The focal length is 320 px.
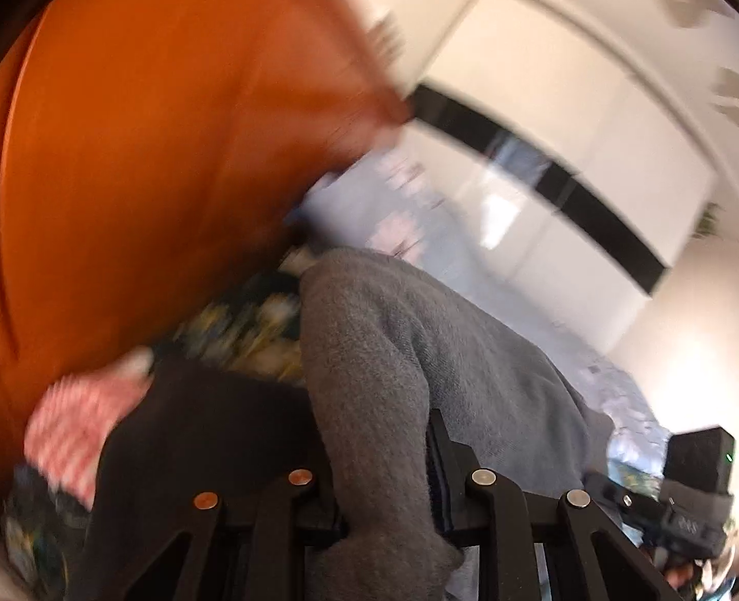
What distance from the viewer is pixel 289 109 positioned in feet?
1.19

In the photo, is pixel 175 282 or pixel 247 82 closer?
pixel 247 82

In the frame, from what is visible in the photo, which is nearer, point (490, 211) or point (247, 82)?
point (247, 82)

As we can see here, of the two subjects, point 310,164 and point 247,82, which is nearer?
point 247,82

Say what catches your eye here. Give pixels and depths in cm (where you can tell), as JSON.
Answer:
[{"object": "black band", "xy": [562, 187]}, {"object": "orange wooden headboard", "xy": [151, 177], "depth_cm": 20.6}, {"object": "grey knitted garment", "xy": [408, 372]}, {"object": "dark garment", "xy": [197, 434]}]

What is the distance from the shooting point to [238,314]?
19.72 inches

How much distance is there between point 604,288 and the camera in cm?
167.4

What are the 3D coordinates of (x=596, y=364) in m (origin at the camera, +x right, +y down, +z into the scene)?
(1.122, 0.289, 1.243)

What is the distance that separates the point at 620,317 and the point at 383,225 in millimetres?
2127

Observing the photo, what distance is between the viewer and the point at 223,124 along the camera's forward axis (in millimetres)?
257

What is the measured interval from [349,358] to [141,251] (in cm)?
27.0

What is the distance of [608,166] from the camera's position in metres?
1.36

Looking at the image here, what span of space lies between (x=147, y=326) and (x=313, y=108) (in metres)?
0.39

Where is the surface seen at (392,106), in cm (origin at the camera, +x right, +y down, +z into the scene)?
(6.1, -60.7, 84.5)

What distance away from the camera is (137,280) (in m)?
0.26

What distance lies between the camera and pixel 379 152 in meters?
0.61

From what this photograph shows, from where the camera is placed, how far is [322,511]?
0.06 metres

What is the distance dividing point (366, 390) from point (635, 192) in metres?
2.22
